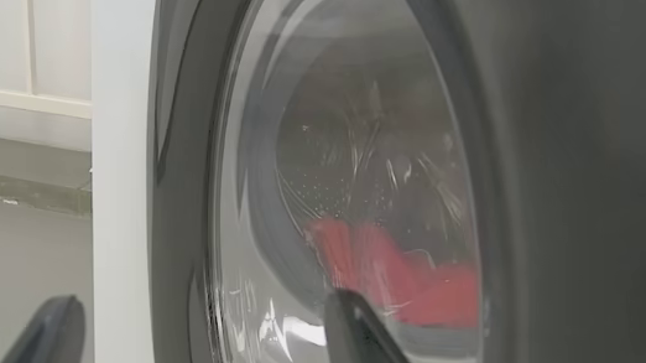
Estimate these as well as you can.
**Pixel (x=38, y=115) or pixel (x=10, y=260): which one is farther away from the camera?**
Pixel (x=38, y=115) is the farther one.

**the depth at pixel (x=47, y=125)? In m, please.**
Close to 1.57 m.

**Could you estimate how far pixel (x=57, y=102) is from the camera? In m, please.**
1.49 m from the camera.

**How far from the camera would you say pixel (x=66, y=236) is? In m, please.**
1.31 m from the camera.

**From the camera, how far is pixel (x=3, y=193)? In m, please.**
I'd estimate 1.42 m.

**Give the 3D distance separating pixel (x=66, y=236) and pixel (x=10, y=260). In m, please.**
Roughly 0.16 m in a straight line.

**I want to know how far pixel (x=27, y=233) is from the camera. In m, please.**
Close to 1.29 m.

